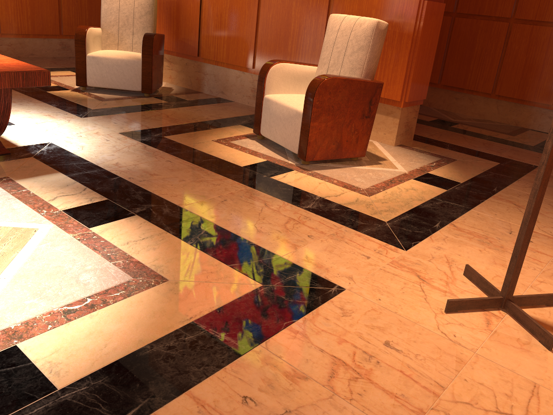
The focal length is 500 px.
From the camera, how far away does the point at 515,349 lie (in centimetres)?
170

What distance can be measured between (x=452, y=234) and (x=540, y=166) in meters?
0.87

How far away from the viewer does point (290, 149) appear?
3.45m

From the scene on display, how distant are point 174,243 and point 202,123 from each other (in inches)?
86.0

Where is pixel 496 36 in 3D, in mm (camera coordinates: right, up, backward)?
(2368, 1846, -5374)

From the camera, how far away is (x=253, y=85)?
493cm

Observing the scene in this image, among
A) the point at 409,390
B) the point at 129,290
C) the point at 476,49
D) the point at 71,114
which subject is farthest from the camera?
the point at 476,49

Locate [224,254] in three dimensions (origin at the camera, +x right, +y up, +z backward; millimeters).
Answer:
(-216, -193, -2101)

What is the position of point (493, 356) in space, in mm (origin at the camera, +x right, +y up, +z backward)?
(705, -482, -1657)

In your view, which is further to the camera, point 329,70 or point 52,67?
point 52,67

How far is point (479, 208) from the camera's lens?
295 cm

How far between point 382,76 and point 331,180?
4.31 ft

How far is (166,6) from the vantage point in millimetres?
5435

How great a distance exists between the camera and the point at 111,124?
3.81 metres

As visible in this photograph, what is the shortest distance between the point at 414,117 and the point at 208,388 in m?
3.37

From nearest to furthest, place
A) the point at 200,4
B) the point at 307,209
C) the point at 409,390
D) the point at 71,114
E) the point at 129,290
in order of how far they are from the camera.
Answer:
the point at 409,390 < the point at 129,290 < the point at 307,209 < the point at 71,114 < the point at 200,4

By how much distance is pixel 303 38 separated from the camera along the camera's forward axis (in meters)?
4.38

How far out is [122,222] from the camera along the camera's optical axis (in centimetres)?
228

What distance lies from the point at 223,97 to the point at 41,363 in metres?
4.14

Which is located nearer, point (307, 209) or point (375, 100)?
point (307, 209)

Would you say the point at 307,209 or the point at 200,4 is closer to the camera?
the point at 307,209

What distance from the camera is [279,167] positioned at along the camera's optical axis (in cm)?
326

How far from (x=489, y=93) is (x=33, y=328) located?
5364mm
